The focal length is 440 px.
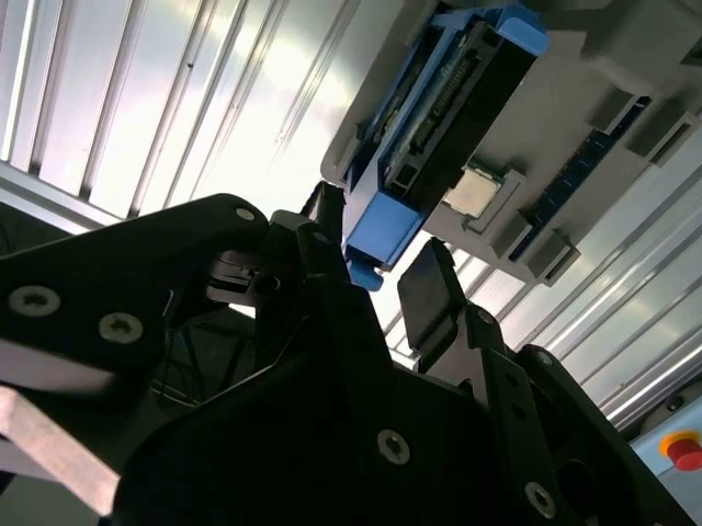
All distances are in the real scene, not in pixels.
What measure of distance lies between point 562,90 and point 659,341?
264 millimetres

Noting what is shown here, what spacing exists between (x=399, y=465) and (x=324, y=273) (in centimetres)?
4.7

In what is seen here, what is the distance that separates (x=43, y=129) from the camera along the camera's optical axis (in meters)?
0.324

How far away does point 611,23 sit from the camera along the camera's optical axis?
155 millimetres

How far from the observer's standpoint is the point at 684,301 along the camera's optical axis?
1.240 ft

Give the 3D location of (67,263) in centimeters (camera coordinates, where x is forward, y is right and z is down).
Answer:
(7.1, -4.6, 0.0)

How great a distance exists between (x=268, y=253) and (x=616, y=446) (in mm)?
89

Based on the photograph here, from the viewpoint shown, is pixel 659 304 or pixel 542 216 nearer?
pixel 542 216

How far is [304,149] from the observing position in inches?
12.76

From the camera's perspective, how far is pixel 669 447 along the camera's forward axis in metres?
0.403

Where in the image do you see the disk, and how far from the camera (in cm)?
(384, 225), 17.6 cm

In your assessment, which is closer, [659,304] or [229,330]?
[659,304]

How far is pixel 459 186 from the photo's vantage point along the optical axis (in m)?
0.312

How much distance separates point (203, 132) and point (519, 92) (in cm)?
22.5

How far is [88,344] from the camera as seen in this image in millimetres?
60

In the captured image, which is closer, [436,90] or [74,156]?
[436,90]

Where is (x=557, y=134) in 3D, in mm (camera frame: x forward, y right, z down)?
(303, 146, -89)

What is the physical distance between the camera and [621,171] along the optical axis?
316 mm
